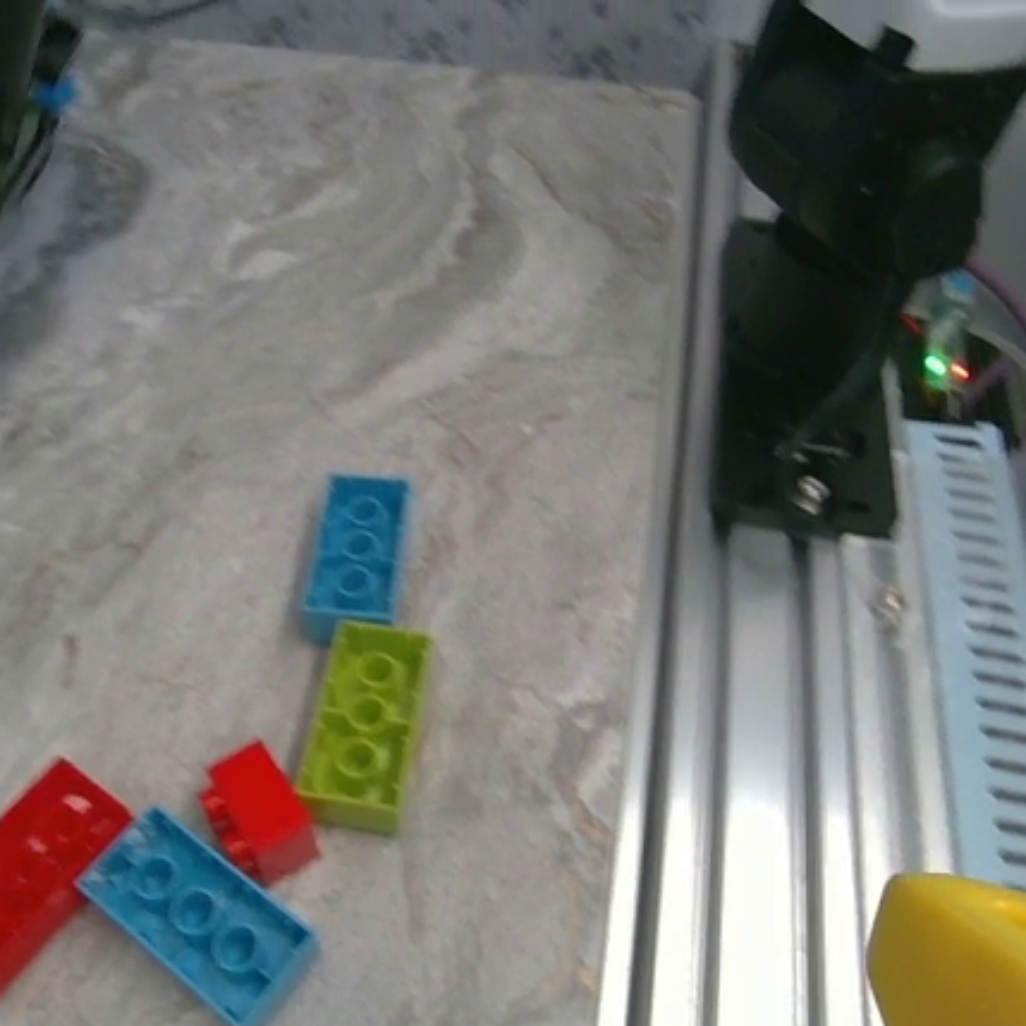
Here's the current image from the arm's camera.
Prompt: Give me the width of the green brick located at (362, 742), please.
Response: The physical width of the green brick located at (362, 742) comes out to 0.033 m.

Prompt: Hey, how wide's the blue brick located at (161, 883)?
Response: The width across the blue brick located at (161, 883) works out to 0.032 m.

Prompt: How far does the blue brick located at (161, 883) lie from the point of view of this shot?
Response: Relative to the camera, the blue brick located at (161, 883) sits at a depth of 0.269 m.

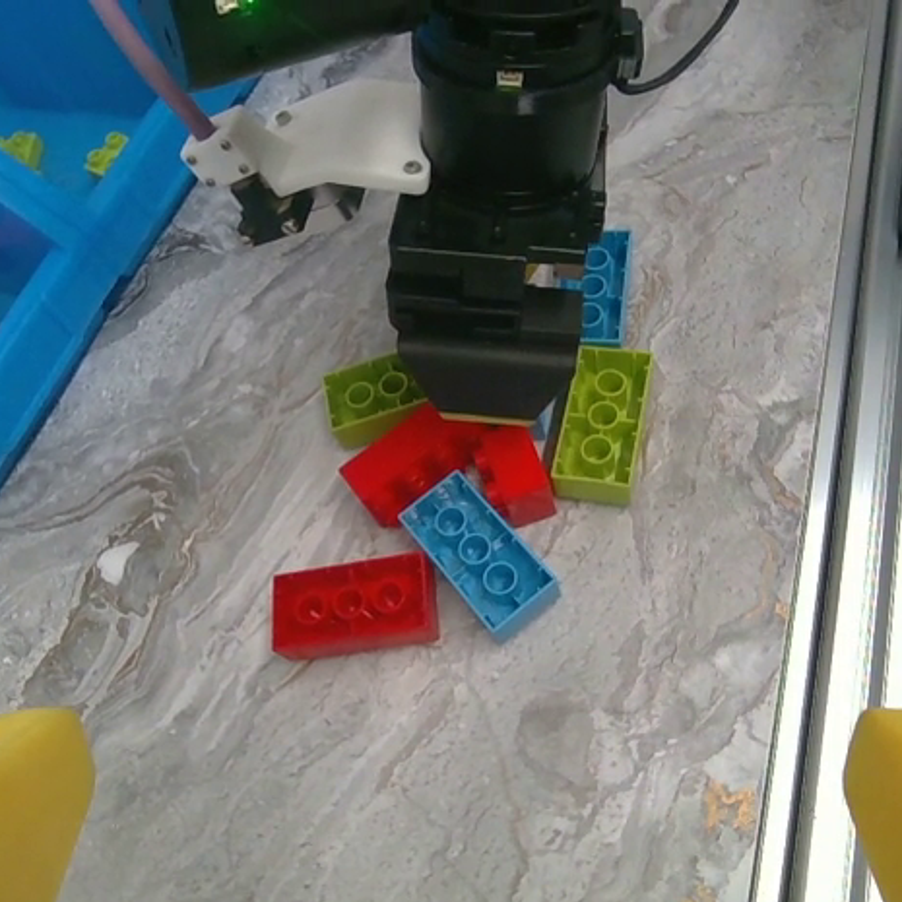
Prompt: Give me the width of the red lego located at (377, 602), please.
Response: The physical width of the red lego located at (377, 602) comes out to 0.034 m.

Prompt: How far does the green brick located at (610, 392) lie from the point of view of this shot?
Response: Relative to the camera, the green brick located at (610, 392) sits at a depth of 0.328 m.

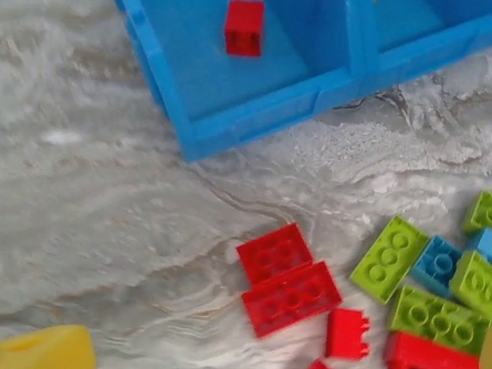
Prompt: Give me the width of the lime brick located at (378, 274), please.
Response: The physical width of the lime brick located at (378, 274) comes out to 0.031 m.

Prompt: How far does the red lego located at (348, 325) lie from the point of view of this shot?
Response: Relative to the camera, the red lego located at (348, 325) sits at a depth of 0.282 m.

